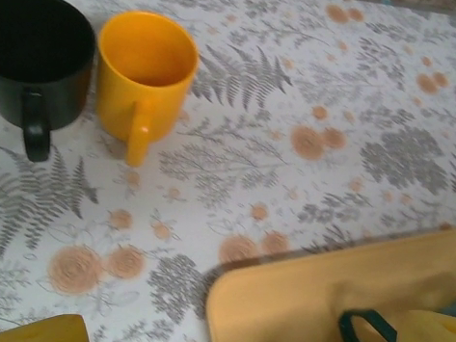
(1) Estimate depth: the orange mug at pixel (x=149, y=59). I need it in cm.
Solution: The orange mug at pixel (x=149, y=59) sits about 34.7 centimeters away.
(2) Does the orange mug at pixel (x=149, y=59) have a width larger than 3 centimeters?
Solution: yes
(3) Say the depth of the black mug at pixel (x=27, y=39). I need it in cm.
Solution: About 30.0 centimeters.
